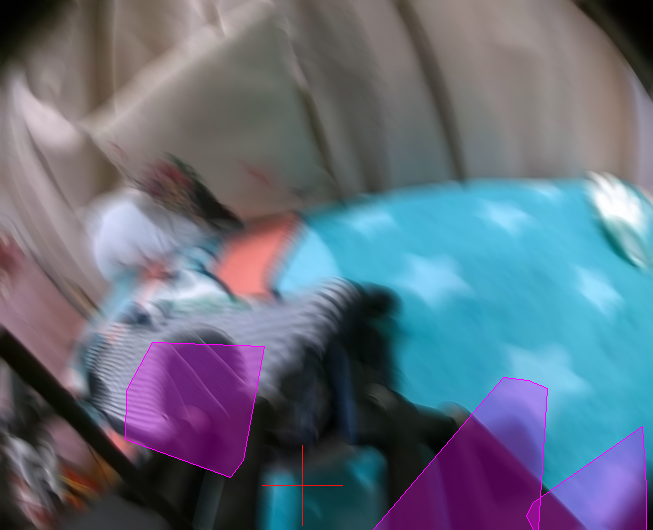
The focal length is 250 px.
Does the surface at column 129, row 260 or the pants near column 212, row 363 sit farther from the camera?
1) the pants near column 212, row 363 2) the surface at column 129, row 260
2
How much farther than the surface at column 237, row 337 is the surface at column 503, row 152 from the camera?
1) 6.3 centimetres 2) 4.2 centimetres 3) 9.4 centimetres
2
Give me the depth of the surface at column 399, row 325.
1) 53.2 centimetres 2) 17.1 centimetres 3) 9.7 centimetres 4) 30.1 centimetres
2
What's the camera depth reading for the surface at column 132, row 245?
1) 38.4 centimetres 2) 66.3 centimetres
1
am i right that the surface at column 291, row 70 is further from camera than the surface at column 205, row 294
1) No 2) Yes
1
